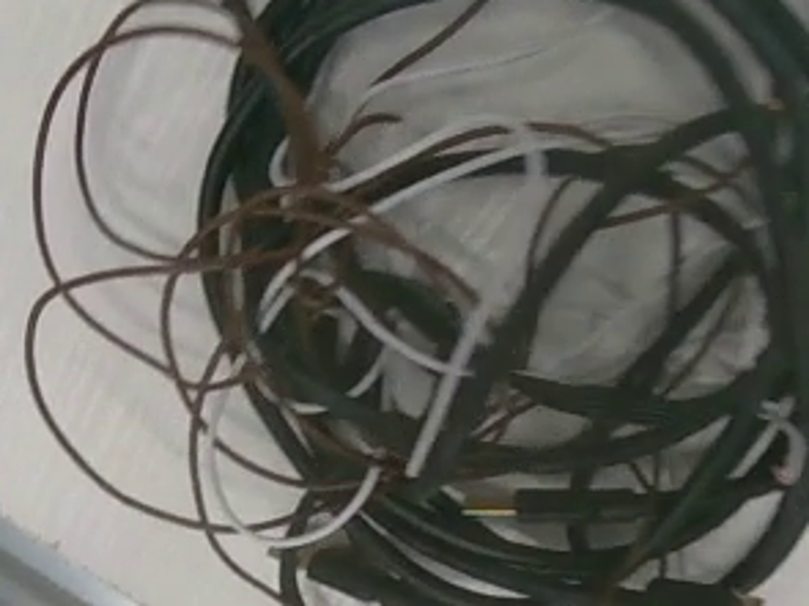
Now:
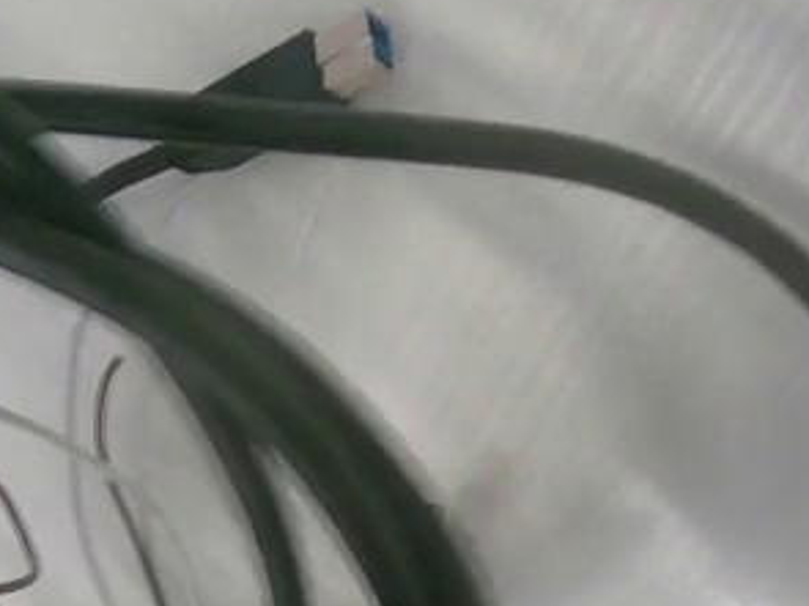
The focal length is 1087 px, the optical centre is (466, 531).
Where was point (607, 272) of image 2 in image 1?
out of view
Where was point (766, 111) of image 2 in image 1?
out of view
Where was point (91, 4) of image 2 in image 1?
out of view
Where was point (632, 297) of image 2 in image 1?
out of view
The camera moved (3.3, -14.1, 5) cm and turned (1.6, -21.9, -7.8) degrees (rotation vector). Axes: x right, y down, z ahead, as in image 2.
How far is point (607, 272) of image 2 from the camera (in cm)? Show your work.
In image 1: out of view, so can't triangulate
Depth ~ 19.7 cm
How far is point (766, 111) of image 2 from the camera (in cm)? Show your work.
In image 1: out of view, so can't triangulate
Depth ~ 18.0 cm
